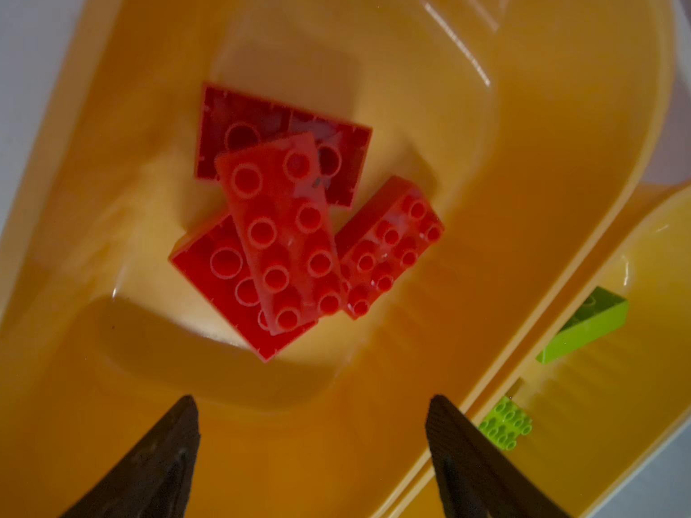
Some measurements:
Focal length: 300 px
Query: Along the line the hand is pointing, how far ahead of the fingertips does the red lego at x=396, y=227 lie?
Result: Something like 7 cm.
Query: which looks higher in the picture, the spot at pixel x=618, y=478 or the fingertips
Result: In the picture, the fingertips appear higher than the spot at pixel x=618, y=478.
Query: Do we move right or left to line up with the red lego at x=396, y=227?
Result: Confirmed: right.
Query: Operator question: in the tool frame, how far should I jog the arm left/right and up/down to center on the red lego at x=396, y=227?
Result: The gripper should go 4 cm to the right and 3 cm up.
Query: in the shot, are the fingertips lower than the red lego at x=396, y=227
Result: Yes.
